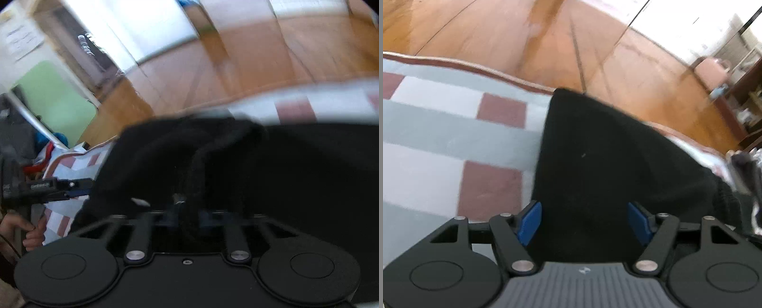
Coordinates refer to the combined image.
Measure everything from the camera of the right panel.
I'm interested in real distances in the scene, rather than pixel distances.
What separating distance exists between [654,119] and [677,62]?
1130 mm

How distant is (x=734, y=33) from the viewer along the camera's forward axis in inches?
43.38

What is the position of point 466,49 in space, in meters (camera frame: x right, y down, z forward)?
(-0.217, -0.213, 0.351)

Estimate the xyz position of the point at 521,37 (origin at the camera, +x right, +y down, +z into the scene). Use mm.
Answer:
(-133, -297, 465)

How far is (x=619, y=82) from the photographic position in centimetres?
55.6

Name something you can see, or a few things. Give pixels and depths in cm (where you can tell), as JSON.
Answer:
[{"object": "black garment", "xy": [609, 155]}, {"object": "polished wooden floor", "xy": [496, 23], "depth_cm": 45.6}]

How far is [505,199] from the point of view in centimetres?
22.8

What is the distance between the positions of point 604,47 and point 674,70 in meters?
0.615

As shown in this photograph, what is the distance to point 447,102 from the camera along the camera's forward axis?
0.254 metres

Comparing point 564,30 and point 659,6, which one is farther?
point 659,6

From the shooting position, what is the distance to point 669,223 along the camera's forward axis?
0.088 meters

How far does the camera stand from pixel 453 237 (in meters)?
0.080

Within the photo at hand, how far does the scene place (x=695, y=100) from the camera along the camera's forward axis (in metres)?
0.939

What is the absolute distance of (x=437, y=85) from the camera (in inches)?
10.25

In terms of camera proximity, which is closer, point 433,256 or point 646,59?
point 433,256

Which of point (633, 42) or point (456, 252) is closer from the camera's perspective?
point (456, 252)

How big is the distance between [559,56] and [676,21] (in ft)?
3.914

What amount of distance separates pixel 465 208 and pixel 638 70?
28.16 inches
